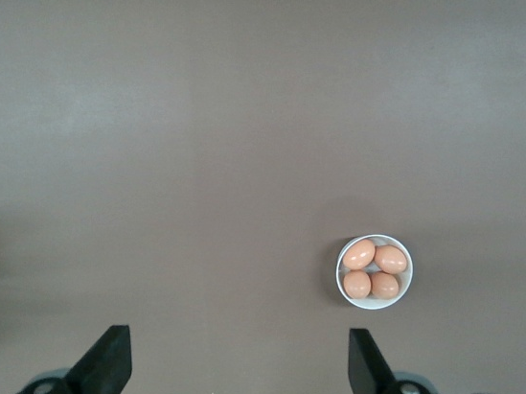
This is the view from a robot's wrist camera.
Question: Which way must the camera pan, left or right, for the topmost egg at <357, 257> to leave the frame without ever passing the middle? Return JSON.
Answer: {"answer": "left"}

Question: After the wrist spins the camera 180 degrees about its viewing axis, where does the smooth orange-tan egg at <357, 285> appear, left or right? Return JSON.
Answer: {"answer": "left"}

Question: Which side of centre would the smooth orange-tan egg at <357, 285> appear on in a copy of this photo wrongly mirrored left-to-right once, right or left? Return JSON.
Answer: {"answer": "left"}

